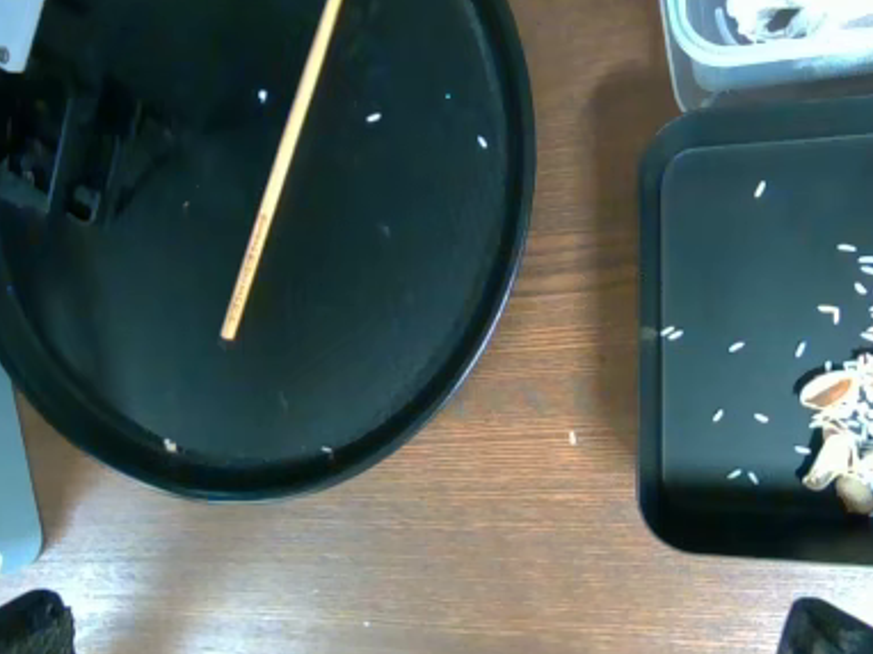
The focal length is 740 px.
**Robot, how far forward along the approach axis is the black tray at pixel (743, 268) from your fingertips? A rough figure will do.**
26 centimeters forward.

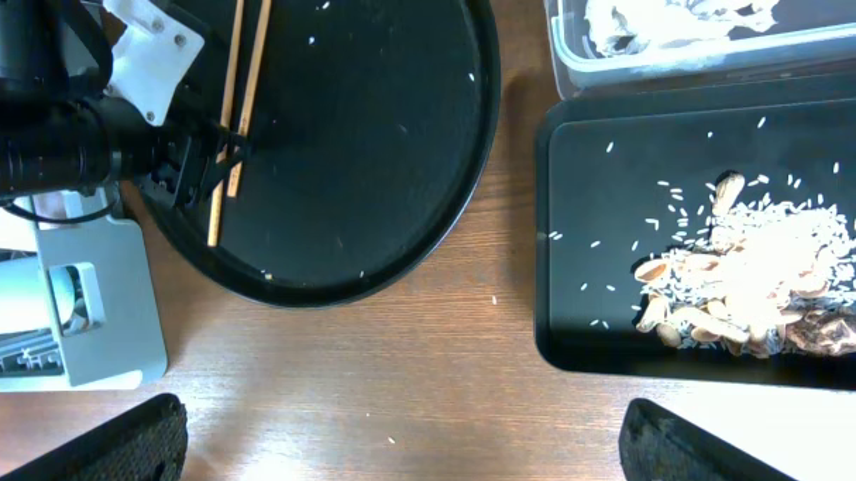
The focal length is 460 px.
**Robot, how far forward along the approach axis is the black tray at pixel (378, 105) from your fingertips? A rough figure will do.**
33 centimeters forward.

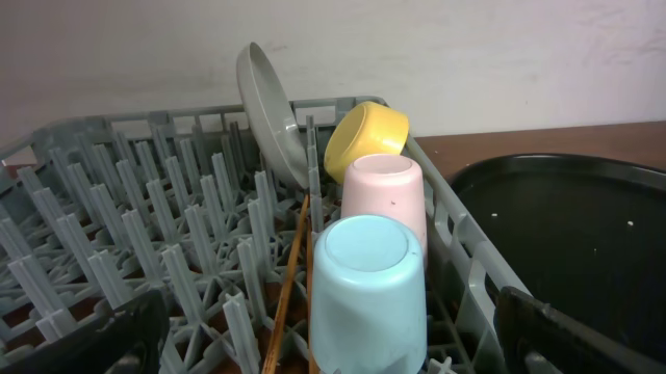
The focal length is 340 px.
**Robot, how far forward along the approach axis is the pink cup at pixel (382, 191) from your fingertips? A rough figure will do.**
14 centimeters forward.

